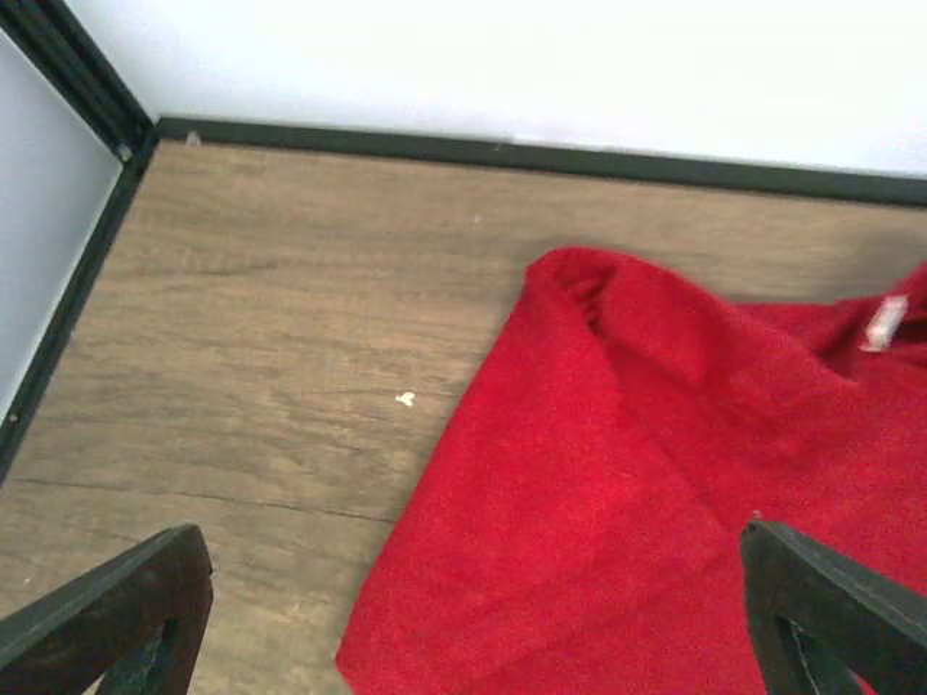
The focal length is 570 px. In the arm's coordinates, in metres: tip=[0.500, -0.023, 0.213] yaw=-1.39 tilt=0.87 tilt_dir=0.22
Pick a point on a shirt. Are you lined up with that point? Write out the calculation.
Shirt: at (642, 413)
Going straight down, the gripper lands at: (492, 594)
Offset right in the picture ≈ 0.084 m
Offset up in the picture ≈ 0.091 m
Picture right, in the arm's axes = (cos(yaw), sin(yaw)) = (cos(-1.39), sin(-1.39)) = (0.180, -0.984)
Picture up, in the arm's axes = (-sin(yaw), cos(yaw)) = (0.984, 0.180)
Move = offset right × picture right + offset up × picture up = 0.084 × (0.180, -0.984) + 0.091 × (0.984, 0.180) = (0.105, -0.066) m
Goal = tip + move = (0.500, -0.023) + (0.105, -0.066) = (0.605, -0.089) m
Distance to move = √(0.105² + (-0.066)²) = 0.124 m
Lined up (within 0.02 m)? 0.124 ≥ 0.02, so no
